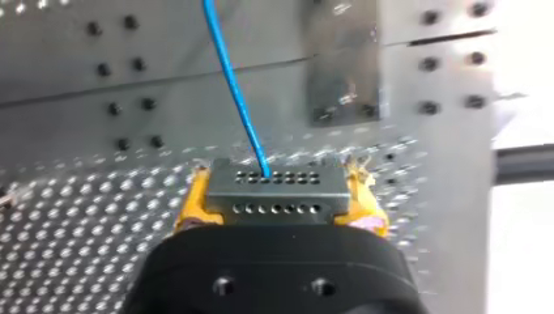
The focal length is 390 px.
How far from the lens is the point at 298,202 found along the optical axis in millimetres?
117

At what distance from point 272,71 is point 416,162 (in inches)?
5.11

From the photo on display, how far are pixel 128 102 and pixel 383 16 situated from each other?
20.7 cm

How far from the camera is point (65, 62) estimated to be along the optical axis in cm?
31.8

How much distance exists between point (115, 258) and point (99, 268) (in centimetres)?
2.3

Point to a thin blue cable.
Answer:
(233, 84)

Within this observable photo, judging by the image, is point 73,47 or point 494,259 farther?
point 494,259

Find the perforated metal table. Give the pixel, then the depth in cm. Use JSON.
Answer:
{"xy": [79, 216], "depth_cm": 36.2}

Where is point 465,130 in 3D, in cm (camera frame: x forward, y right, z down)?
(28.7, 13.9, -2.3)

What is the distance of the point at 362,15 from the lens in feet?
0.882

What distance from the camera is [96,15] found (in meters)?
0.302

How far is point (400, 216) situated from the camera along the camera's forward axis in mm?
315

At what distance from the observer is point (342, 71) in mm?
284

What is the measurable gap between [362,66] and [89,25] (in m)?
0.212

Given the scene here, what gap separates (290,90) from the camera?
0.297 metres

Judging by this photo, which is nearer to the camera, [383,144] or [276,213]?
[276,213]

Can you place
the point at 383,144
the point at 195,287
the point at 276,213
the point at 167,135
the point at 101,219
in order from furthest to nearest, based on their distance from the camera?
1. the point at 101,219
2. the point at 167,135
3. the point at 383,144
4. the point at 276,213
5. the point at 195,287

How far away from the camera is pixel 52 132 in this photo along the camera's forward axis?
340 millimetres

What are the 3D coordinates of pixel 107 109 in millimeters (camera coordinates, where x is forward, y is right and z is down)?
(325, -139, -43)

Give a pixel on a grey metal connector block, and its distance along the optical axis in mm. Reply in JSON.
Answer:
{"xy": [275, 190], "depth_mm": 119}
